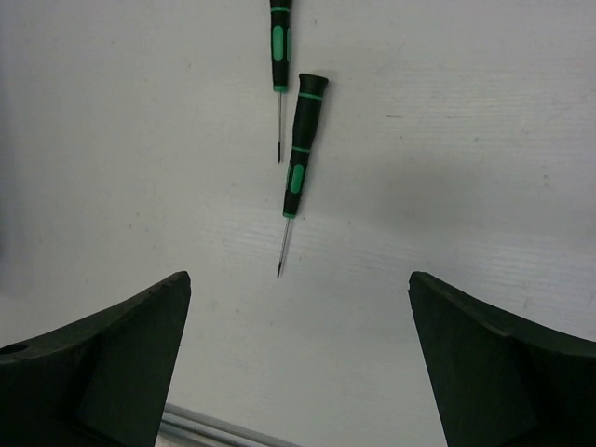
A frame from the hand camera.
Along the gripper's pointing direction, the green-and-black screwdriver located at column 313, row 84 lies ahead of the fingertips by 0.14 m.
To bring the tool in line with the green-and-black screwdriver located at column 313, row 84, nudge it right.
